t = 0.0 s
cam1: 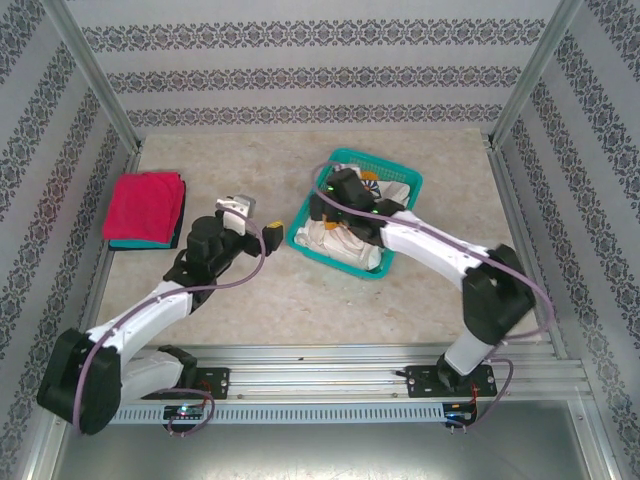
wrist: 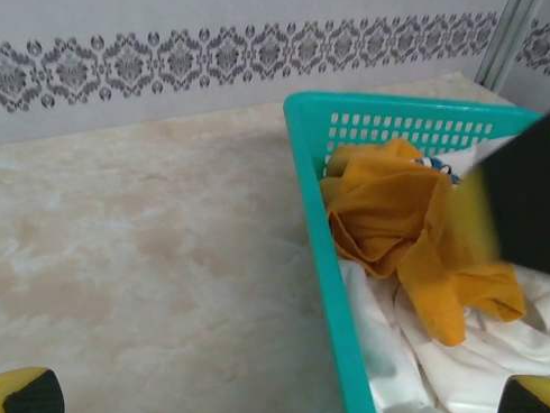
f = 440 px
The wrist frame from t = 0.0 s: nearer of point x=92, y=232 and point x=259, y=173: point x=92, y=232
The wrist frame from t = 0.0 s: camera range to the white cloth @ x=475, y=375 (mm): 260
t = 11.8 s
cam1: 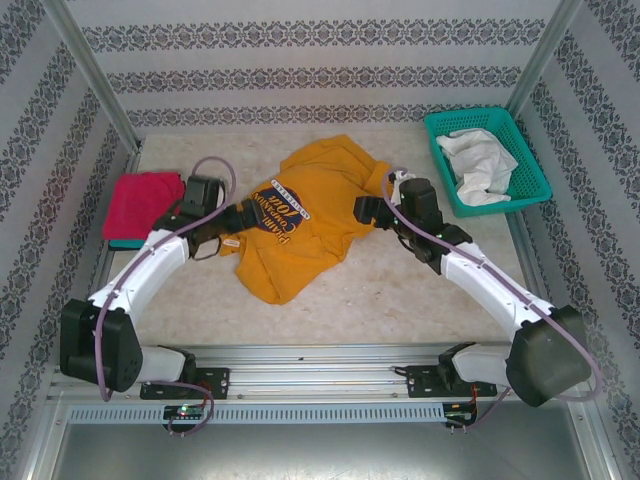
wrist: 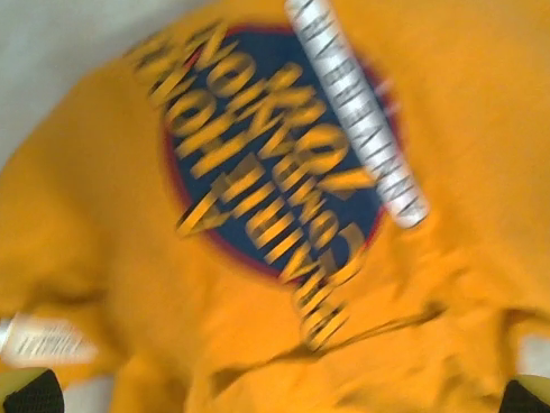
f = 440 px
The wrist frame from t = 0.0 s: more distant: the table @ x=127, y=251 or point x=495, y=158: table @ x=127, y=251
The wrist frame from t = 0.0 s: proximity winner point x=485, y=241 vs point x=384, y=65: point x=485, y=241
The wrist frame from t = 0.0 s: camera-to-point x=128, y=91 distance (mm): 513
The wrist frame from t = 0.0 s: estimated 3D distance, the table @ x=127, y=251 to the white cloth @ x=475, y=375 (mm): 281
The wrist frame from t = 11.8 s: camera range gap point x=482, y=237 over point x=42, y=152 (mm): 110
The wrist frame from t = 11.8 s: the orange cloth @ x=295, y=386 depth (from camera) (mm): 239
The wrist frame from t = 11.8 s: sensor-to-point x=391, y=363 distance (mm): 270
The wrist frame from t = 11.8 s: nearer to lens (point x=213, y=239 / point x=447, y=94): point x=213, y=239
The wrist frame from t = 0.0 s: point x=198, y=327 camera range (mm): 325
